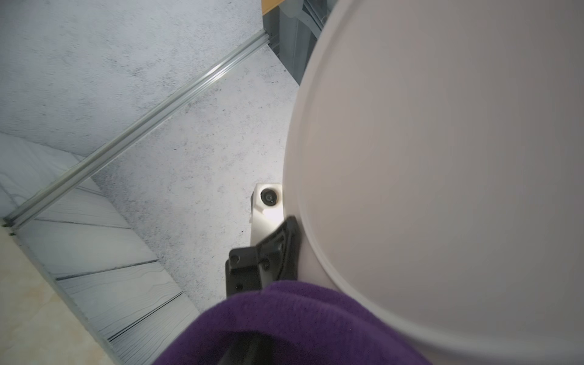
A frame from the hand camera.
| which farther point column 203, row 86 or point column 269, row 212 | point column 203, row 86 |
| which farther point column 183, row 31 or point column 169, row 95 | point column 169, row 95 |
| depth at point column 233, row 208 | 68 centimetres |
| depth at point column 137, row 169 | 65 centimetres |
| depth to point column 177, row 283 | 66 centimetres |
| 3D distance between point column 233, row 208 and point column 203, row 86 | 38 centimetres |
